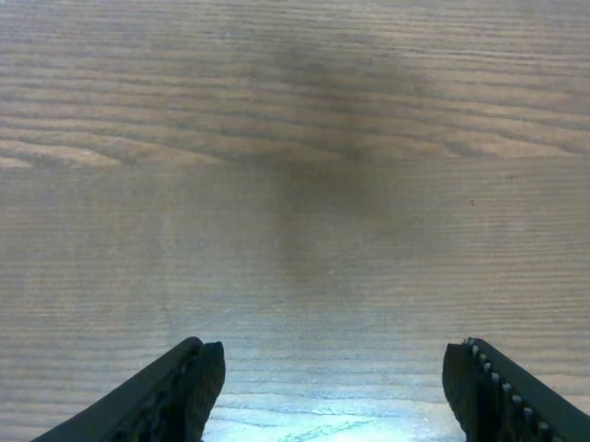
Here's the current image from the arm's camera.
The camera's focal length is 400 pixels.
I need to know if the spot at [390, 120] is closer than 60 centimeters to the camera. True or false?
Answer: True
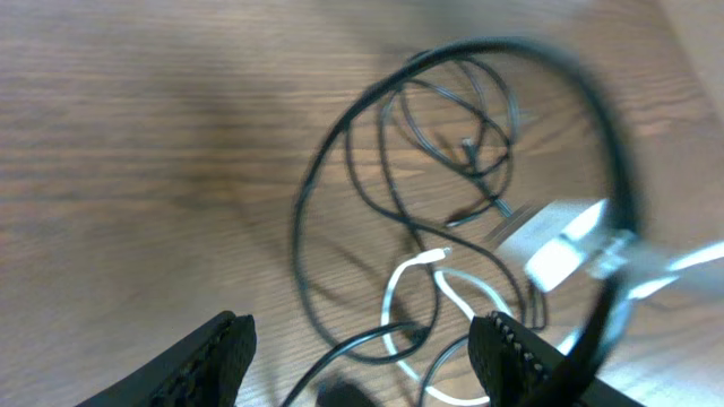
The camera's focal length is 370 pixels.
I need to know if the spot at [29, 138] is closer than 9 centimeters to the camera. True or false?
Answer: False
